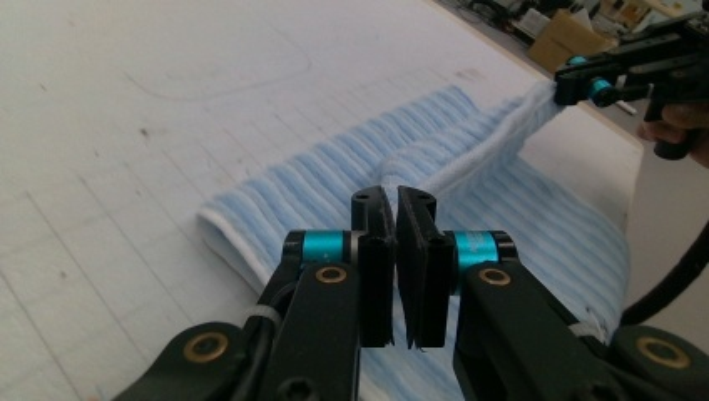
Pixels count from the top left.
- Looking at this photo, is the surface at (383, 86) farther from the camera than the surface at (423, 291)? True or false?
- true
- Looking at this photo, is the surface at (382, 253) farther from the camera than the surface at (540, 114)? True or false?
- false
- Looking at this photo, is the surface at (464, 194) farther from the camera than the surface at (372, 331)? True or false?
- true
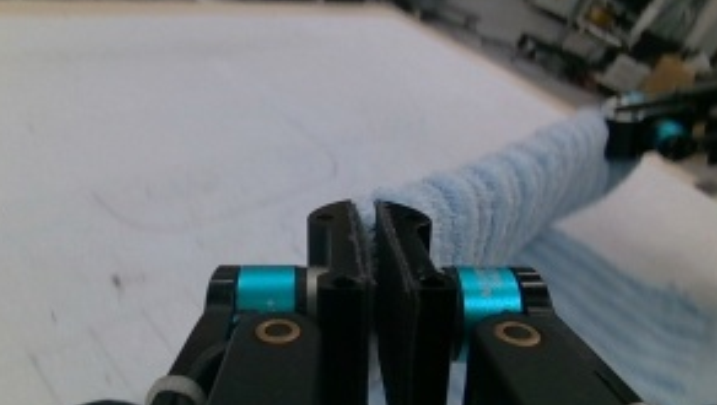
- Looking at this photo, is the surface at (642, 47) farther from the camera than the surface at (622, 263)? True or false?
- true
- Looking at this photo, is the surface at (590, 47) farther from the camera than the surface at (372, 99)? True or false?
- true
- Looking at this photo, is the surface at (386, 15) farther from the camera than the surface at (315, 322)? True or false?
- true
